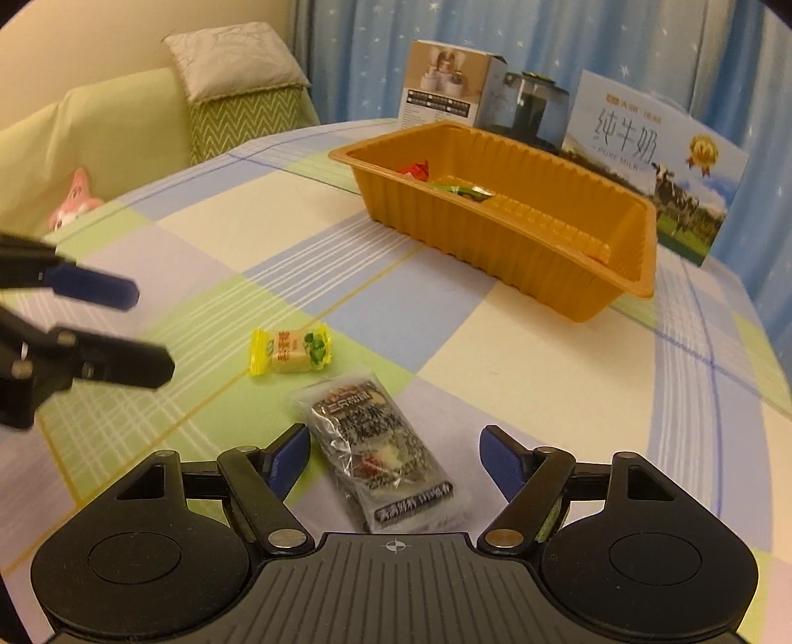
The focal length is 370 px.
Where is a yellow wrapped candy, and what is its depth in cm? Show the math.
Position in the image: (289, 352)
Opposite edges: (249, 353), (332, 346)
Size in pixels = sqrt((332 - 249)**2 + (353 - 346)**2) = 83 px
True size ~ 4.6 cm
Distance = focal length * true size / size in pixels = 370 * 4.6 / 83 = 20.5 cm
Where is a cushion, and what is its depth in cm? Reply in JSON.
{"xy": [238, 74], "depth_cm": 87.2}
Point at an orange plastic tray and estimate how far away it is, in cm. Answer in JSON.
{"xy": [500, 248], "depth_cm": 25.9}
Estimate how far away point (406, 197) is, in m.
0.279
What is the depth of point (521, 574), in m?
0.047
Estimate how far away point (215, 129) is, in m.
0.947
